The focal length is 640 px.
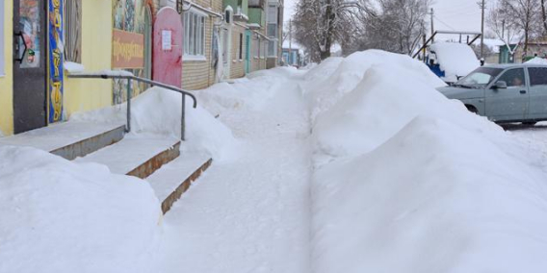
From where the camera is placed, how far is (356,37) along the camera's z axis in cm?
4175

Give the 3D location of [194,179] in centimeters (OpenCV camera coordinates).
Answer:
(-99, 54, 808)

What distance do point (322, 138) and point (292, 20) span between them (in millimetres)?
38402

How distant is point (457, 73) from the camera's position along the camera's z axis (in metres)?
23.2

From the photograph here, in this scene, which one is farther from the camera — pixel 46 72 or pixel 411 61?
pixel 411 61

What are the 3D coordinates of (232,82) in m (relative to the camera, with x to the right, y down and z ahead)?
(-1.45, -1.93, 22.98)

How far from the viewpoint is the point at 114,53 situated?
1117 centimetres

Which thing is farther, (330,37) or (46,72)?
(330,37)

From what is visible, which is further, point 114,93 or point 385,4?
point 385,4

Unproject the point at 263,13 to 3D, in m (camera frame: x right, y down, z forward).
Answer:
(-0.54, -6.67, 35.16)

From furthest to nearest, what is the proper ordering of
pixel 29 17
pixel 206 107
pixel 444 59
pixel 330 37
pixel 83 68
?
pixel 330 37 > pixel 444 59 > pixel 206 107 > pixel 83 68 > pixel 29 17

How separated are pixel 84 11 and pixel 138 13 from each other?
3.03m

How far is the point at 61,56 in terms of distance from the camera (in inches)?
352

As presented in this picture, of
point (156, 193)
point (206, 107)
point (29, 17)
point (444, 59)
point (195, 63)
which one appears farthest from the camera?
point (444, 59)

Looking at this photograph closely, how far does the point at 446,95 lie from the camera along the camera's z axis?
44.7 ft

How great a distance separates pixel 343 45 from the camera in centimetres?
4516

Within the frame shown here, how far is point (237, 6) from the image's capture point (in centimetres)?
2581

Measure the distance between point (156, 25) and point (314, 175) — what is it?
7444 mm

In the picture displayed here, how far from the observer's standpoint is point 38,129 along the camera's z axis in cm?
817

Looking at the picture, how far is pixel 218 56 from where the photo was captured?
23.6 metres

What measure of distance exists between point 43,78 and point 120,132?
48.0 inches

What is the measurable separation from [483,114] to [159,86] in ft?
23.4

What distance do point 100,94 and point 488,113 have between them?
7871mm
